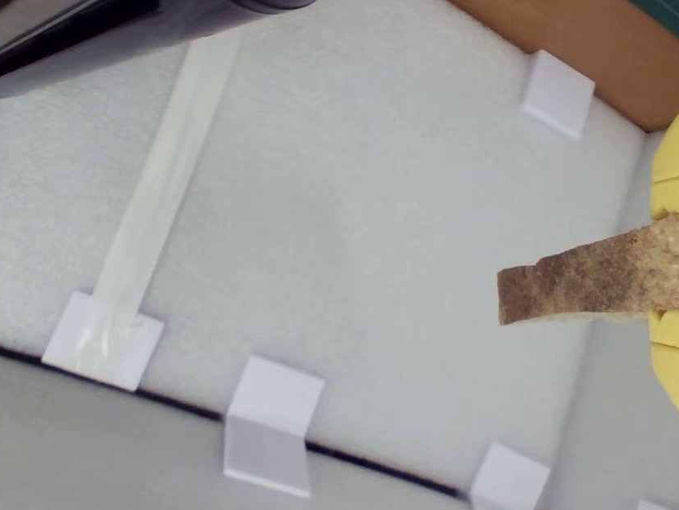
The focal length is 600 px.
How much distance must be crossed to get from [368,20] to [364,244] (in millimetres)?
198

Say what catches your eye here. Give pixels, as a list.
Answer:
- bread [635, 275]
- toaster [65, 11]

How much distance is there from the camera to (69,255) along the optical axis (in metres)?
0.439

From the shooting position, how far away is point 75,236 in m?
0.440

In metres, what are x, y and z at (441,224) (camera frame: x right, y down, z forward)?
(0.095, -0.028, 0.570)

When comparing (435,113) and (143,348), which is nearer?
(143,348)

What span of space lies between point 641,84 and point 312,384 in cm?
43.8

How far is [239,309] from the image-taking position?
0.497m

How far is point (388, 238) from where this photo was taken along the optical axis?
0.549m

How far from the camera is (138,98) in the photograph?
0.455 metres

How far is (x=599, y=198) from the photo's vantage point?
0.636m

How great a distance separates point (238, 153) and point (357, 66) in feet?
0.455

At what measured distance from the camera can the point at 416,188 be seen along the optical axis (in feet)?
1.843

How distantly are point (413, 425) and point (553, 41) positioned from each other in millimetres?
391

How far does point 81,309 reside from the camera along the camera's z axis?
17.48 inches

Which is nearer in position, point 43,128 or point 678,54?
point 43,128

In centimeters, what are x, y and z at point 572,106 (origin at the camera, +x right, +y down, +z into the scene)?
(23.2, -14.8, 62.3)
